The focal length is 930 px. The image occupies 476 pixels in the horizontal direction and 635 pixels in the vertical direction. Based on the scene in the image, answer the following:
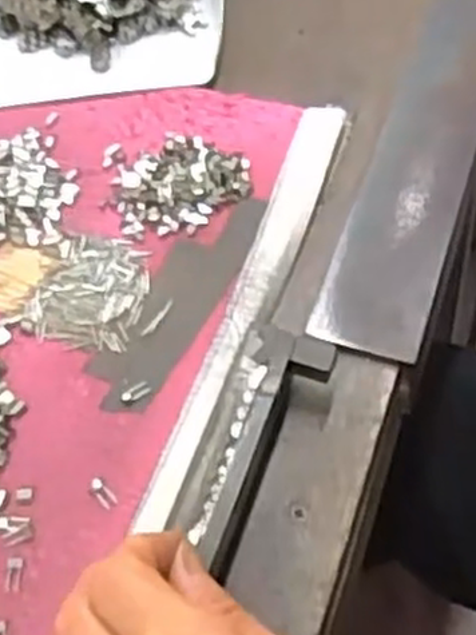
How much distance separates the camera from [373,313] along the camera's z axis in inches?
16.36

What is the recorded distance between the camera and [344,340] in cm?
41.3

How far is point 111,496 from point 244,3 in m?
0.300

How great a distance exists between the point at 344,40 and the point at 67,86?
0.160 metres

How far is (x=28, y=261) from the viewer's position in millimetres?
442

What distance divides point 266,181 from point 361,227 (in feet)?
0.172

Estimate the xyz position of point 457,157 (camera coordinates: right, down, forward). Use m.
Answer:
(0.110, -0.080, 0.457)

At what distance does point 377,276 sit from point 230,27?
18.7cm

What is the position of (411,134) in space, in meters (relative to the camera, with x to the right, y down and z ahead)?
(0.090, -0.095, 0.470)

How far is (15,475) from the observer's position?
0.388 meters

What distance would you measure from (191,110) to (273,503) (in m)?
0.211

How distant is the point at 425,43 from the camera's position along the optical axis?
19.63 inches

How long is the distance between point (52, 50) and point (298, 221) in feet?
0.625

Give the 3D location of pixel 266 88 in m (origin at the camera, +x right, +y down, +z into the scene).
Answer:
(0.016, -0.125, 0.493)

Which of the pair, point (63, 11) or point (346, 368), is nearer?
point (346, 368)

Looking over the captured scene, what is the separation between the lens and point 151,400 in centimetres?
40.3

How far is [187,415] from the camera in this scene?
15.65 inches

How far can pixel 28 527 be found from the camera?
0.378 meters

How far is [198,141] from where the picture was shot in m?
0.464

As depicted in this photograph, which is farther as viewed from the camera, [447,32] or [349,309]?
[447,32]
